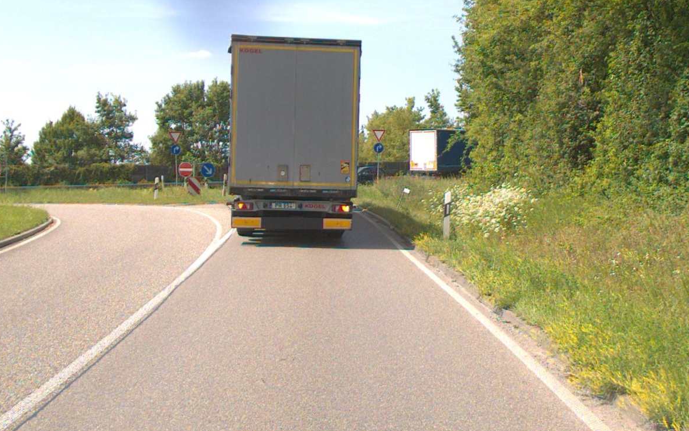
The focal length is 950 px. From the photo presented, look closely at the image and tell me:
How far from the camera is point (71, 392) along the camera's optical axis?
666cm

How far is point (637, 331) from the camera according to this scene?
7.23m

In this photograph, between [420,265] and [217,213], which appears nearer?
[420,265]

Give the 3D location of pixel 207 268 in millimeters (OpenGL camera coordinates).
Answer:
(-2101, -776, -14732)

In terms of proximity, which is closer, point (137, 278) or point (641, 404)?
point (641, 404)

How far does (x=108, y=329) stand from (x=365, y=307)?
291cm

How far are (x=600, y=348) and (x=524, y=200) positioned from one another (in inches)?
585

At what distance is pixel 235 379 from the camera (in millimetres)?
7066

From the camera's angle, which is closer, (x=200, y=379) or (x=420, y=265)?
(x=200, y=379)

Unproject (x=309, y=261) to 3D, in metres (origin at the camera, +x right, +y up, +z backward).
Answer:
(-0.59, -0.74, -16.20)

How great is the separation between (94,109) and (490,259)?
2800 inches

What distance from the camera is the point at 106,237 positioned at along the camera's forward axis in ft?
70.6

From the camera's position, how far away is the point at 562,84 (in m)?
22.3

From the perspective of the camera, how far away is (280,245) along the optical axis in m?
19.2

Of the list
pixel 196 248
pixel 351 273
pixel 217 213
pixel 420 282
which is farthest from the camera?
pixel 217 213

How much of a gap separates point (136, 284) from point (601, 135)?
11.1m

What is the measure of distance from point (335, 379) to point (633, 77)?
13445 mm

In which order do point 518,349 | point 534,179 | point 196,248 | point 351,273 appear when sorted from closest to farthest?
point 518,349 → point 351,273 → point 196,248 → point 534,179

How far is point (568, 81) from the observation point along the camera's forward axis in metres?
22.7

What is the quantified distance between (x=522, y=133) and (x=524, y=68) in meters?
2.08

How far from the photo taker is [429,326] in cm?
954

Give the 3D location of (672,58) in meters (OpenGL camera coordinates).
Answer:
(5.94, 2.71, -16.81)

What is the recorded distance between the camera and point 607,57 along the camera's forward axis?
2217 centimetres
